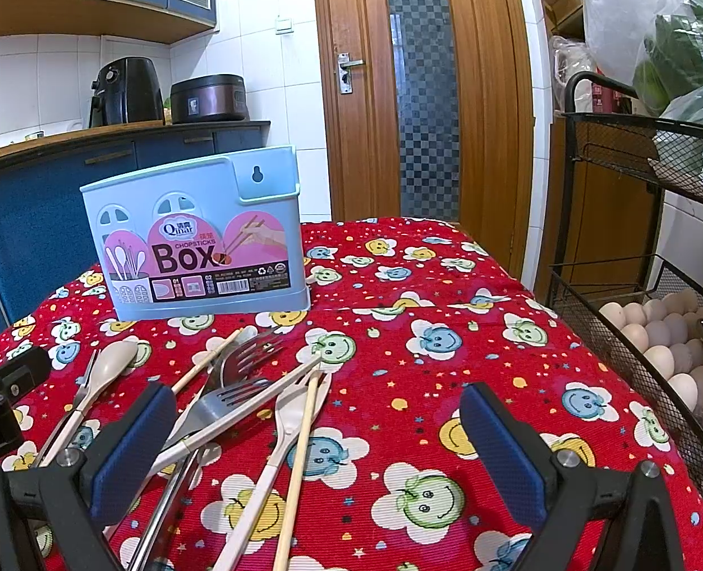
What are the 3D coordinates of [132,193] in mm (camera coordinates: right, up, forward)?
(-171, 74, 225)

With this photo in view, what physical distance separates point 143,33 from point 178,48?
0.27m

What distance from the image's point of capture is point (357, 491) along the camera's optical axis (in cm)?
13.0

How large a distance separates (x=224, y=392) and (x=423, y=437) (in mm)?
108

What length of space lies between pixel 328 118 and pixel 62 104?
3.569 ft

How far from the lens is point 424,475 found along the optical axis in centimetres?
13.6

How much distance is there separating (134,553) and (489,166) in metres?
1.49

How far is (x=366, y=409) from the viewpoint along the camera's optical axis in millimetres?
179

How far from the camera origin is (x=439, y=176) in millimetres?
1349

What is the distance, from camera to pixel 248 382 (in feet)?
0.61

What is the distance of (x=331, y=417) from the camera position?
176 millimetres

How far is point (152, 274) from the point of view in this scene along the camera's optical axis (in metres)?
0.25

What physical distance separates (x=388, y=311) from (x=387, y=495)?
14.8 centimetres

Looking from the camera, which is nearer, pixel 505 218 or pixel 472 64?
pixel 472 64

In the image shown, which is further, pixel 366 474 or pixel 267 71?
pixel 267 71

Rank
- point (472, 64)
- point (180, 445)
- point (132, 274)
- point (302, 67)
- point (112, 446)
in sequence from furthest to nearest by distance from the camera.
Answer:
point (302, 67) > point (472, 64) > point (132, 274) > point (180, 445) > point (112, 446)

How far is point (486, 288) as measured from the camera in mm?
316

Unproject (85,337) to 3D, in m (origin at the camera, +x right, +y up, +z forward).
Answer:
(-0.230, -0.046, 0.232)

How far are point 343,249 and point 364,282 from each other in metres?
0.10

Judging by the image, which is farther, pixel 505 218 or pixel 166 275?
pixel 505 218

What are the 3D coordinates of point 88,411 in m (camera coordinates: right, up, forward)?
(-0.168, -0.083, 0.164)

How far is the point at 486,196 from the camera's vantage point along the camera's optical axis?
1.33 metres

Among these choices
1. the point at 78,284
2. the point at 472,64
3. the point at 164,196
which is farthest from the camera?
the point at 472,64
